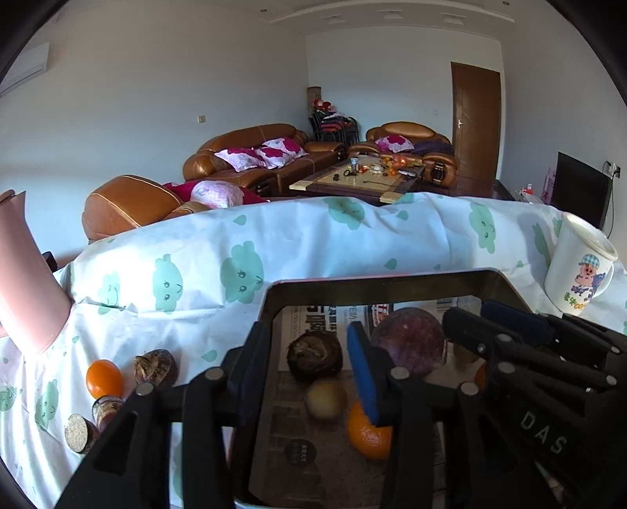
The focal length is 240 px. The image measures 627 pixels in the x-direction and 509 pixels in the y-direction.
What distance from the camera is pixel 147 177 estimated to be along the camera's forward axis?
6.085 feet

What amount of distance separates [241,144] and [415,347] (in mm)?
2865

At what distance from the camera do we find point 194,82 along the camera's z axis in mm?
1864

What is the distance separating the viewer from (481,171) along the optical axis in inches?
122.60

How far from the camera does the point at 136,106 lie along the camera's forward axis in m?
1.440

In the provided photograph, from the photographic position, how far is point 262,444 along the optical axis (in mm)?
115

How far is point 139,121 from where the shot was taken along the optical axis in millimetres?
1547

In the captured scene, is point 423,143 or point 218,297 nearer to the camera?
point 218,297

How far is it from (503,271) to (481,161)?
171.74 inches

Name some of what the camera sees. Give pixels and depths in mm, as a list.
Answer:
- purple round fruit [412, 337]: 123 mm
- small yellow-green fruit [325, 399]: 127 mm
- orange [368, 435]: 94 mm
- dark brown fruit [314, 354]: 148 mm
- dark metal tray [270, 302]: 174 mm

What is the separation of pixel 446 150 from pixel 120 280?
3.714 metres

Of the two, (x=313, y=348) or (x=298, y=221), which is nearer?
(x=313, y=348)

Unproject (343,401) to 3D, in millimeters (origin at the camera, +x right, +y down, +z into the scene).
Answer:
(22, 81, 128)

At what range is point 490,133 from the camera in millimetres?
2670

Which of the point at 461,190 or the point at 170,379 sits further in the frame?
the point at 461,190

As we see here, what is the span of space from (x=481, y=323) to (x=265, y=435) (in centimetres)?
13.9

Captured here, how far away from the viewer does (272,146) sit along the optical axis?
2.611 m

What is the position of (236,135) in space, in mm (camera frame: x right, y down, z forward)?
(-828, -1554, 2426)
